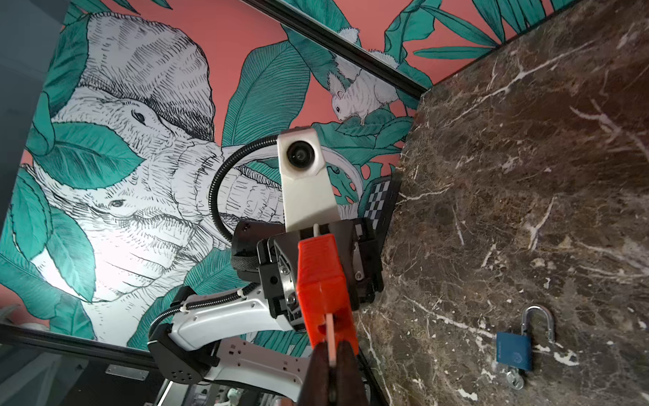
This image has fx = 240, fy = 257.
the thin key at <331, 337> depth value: 8.5 cm
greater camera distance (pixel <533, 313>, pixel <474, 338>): pixel <474, 338>
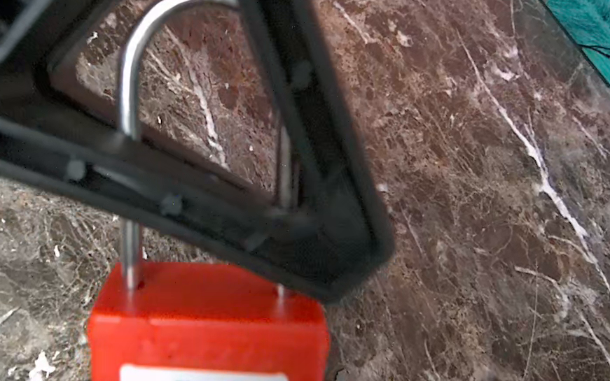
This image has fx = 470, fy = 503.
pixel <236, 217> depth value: 7.1 cm
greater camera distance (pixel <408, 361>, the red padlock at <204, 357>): pixel <408, 361>
